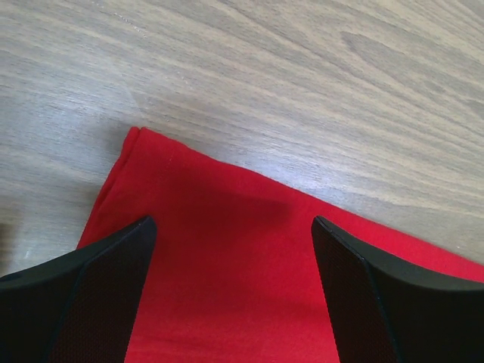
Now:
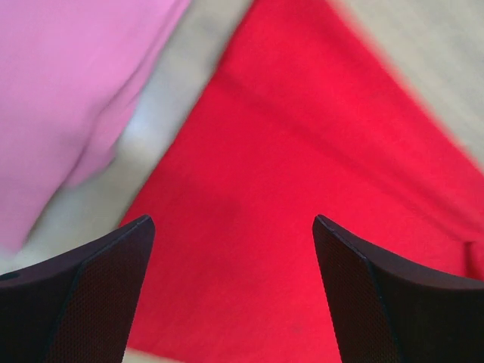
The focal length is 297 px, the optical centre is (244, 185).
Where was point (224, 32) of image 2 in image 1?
hidden
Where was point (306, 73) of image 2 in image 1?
[223, 272]
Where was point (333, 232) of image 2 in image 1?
on the gripper
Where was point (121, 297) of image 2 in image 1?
on the gripper
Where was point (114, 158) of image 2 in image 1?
out of view
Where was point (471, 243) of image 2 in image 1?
out of view
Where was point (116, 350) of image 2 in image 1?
on the gripper
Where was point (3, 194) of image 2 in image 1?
out of view
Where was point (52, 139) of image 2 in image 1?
out of view
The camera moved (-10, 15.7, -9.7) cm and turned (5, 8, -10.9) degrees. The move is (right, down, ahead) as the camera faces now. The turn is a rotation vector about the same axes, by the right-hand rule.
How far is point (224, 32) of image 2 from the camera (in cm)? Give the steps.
Match in image 1: hidden, so can't triangulate
Estimated depth ≈ 22.6 cm
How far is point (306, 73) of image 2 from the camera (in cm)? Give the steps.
Match in image 1: (223, 272)
Lens distortion: small
With the camera's turn undone = (223, 272) rotated by (-5, -8, 10.9) degrees = (160, 293)
Disparity in y = 293 − 73 = 220 px
Pixels from centre = 293 − 185 = 108 px
Depth = (focal length × move down − pixels from centre × move ahead) ÷ disparity = (297 × 15.7 − 108 × (-9.7)) ÷ 220 = (4662.9 − (-1047.6)) ÷ 220 = 5710.5 ÷ 220 = 26.0 cm
